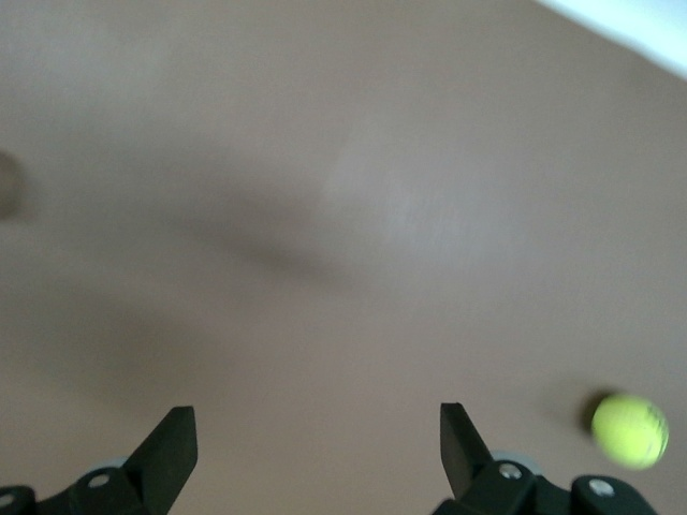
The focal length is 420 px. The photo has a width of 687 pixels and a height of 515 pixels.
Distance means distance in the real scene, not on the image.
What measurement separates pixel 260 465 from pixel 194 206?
309mm

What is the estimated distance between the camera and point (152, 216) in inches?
17.51

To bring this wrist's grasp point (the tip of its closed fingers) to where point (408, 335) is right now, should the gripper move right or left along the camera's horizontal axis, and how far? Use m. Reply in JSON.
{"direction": "right", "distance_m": 0.080}

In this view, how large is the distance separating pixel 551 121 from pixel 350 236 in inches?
9.46

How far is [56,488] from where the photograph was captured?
49.2cm

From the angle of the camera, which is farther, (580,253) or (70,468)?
(70,468)

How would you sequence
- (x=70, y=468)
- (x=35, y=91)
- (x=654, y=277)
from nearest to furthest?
(x=35, y=91), (x=654, y=277), (x=70, y=468)

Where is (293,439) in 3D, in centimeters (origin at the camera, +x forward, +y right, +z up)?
(48.3, -6.2, -21.1)

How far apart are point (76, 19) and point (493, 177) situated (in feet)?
1.49

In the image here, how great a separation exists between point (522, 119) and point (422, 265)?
7.21 inches

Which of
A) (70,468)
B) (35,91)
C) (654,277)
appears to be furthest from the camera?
(70,468)

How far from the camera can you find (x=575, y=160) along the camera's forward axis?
435mm

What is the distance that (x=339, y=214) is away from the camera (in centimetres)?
44.4

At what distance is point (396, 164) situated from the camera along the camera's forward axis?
437mm

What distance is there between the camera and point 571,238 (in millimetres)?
448

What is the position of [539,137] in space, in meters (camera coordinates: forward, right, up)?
(0.431, 0.202, 0.127)

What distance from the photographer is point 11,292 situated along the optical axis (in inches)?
17.97

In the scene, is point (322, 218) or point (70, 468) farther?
point (70, 468)

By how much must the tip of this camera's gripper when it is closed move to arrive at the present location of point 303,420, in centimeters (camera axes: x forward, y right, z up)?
(31.6, -3.9, -12.7)

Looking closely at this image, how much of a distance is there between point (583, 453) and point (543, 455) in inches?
1.85

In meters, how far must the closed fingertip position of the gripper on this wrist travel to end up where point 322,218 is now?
0.30

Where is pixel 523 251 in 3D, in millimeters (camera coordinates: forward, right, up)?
(450, 193, 8)

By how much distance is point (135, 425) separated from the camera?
481 mm

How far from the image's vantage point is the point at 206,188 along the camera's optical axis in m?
0.44

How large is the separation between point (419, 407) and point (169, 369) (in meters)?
0.29

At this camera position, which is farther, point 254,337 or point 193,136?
point 254,337

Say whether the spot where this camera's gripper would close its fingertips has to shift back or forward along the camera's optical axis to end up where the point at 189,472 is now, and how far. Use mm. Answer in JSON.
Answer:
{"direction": "back", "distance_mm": 20}
